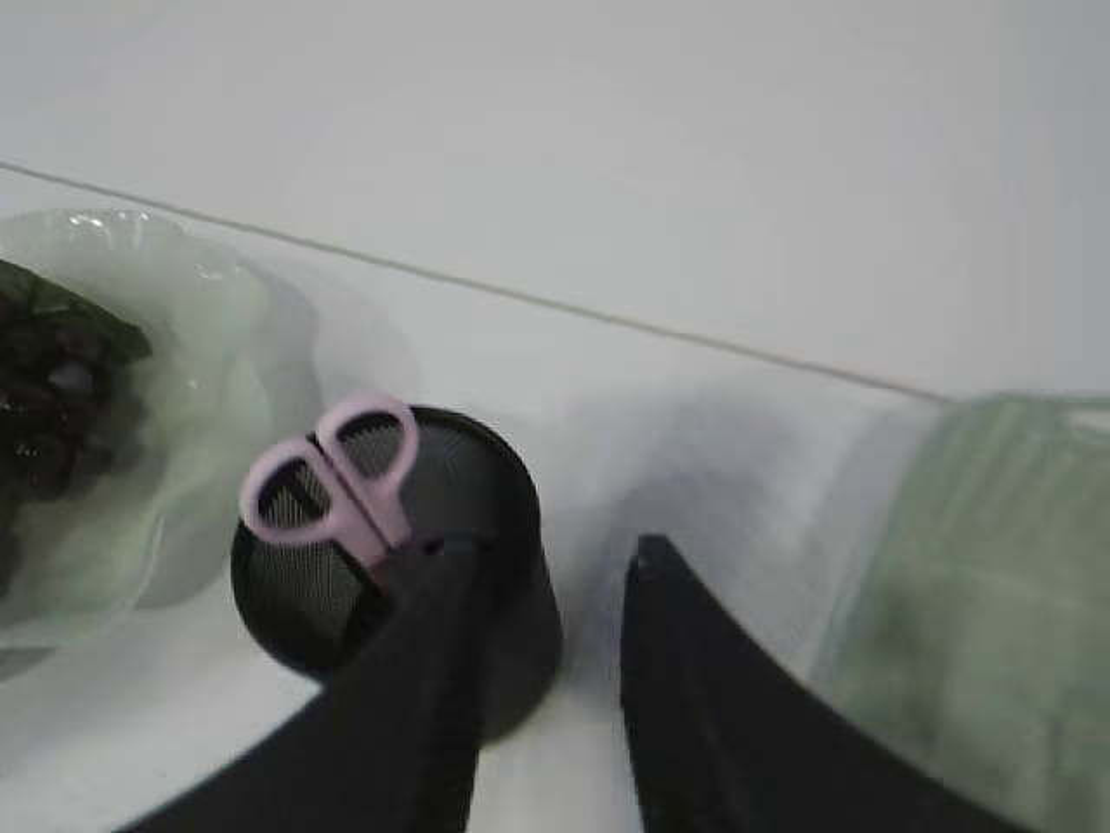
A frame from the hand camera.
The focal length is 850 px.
<question>How wide is the scissors, for grasping purposes? [inches]</question>
<answer>Probably around 1.6 inches.</answer>
<question>distance camera the scissors
[inches]</question>
<answer>Around 9.7 inches.</answer>
